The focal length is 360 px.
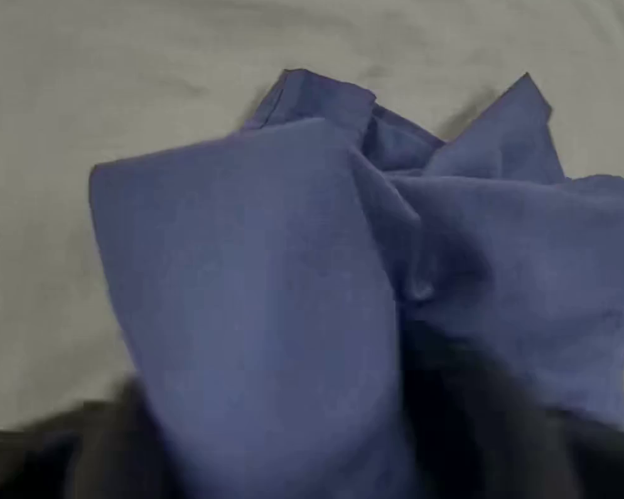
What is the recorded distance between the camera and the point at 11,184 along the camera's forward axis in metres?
0.121

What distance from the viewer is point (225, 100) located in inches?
5.32

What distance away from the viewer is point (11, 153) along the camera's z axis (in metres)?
0.120

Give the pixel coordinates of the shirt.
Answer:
[307,273]

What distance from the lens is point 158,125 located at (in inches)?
5.14
